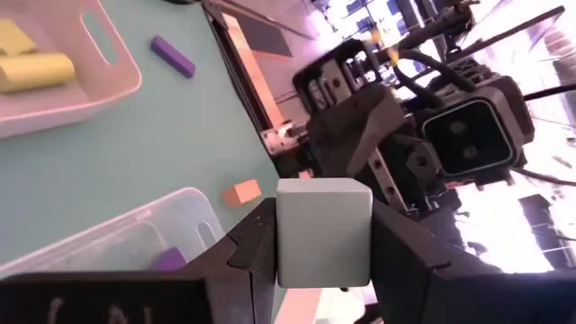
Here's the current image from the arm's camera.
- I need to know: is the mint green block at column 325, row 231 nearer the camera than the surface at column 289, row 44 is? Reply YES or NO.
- YES
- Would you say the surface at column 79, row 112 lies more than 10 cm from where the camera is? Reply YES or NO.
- YES
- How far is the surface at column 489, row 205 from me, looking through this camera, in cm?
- approximately 377.0 cm
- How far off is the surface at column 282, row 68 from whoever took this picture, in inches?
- approximately 126.3 in
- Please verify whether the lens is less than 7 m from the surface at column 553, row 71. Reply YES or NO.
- YES
